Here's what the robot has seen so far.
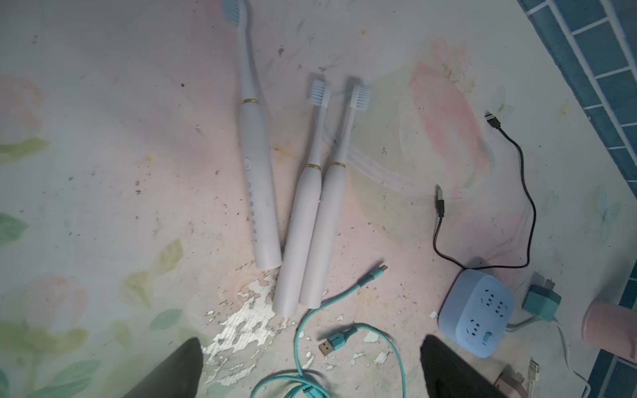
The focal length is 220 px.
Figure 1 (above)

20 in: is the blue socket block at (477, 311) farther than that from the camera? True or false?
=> False.
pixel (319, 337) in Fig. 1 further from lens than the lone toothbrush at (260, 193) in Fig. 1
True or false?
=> True.
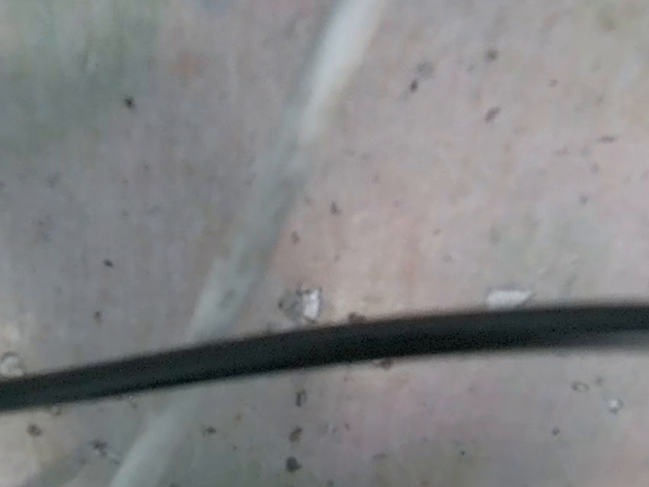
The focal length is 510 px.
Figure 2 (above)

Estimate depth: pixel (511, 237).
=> 2.9 in.
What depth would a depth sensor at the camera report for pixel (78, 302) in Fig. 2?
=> 2.4 in.
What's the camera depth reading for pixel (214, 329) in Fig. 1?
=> 8.4 in.
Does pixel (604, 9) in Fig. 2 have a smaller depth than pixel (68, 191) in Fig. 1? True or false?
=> True.
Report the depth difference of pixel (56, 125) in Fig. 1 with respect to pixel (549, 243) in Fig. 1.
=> -8.9 in.
